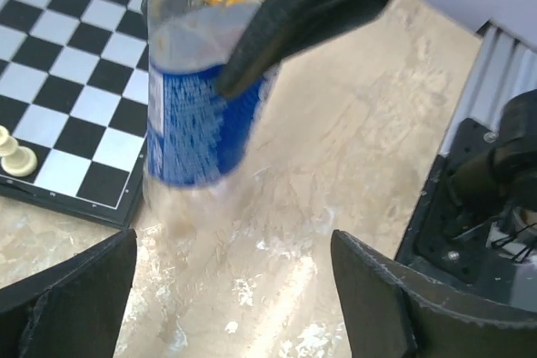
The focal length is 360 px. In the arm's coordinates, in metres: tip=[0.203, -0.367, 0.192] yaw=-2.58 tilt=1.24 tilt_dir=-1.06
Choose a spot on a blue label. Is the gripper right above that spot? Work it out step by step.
Blue label: at (198, 130)
Spot straight below the gripper: (205, 285)
Offset right in the picture ≈ -0.018 m
Offset up in the picture ≈ 0.043 m
Picture right, in the arm's axes = (cos(yaw), sin(yaw)) = (cos(-2.58), sin(-2.58)) = (-0.846, -0.533)
Picture up, in the arm's axes = (-sin(yaw), cos(yaw)) = (0.533, -0.846)
Move = offset right × picture right + offset up × picture up = -0.018 × (-0.846, -0.533) + 0.043 × (0.533, -0.846) = (0.038, -0.027) m
Target = tip + move = (0.203, -0.367) + (0.038, -0.027) = (0.241, -0.394) m
Distance to move = √(0.038² + (-0.027)²) = 0.047 m
Lined up (within 0.02 m)? 0.047 ≥ 0.02, so no
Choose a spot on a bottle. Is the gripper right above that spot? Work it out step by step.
Bottle: at (201, 3)
Spot straight below the gripper: (205, 285)
Offset right in the picture ≈ -0.020 m
Offset up in the picture ≈ 0.064 m
Picture right, in the arm's axes = (cos(yaw), sin(yaw)) = (cos(-2.58), sin(-2.58)) = (-0.846, -0.533)
Picture up, in the arm's axes = (-sin(yaw), cos(yaw)) = (0.533, -0.846)
Move = offset right × picture right + offset up × picture up = -0.020 × (-0.846, -0.533) + 0.064 × (0.533, -0.846) = (0.051, -0.043) m
Target = tip + move = (0.203, -0.367) + (0.051, -0.043) = (0.254, -0.410) m
Distance to move = √(0.051² + (-0.043)²) = 0.067 m
Lined up (within 0.02 m)? 0.067 ≥ 0.02, so no
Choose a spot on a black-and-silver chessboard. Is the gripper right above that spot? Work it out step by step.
Black-and-silver chessboard: at (51, 46)
Spot straight below the gripper: (205, 285)
Offset right in the picture ≈ -0.165 m
Offset up in the picture ≈ 0.218 m
Picture right, in the arm's axes = (cos(yaw), sin(yaw)) = (cos(-2.58), sin(-2.58)) = (-0.846, -0.533)
Picture up, in the arm's axes = (-sin(yaw), cos(yaw)) = (0.533, -0.846)
Move = offset right × picture right + offset up × picture up = -0.165 × (-0.846, -0.533) + 0.218 × (0.533, -0.846) = (0.256, -0.096) m
Target = tip + move = (0.203, -0.367) + (0.256, -0.096) = (0.459, -0.463) m
Distance to move = √(0.256² + (-0.096)²) = 0.273 m
Lined up (within 0.02 m)? 0.273 ≥ 0.02, so no
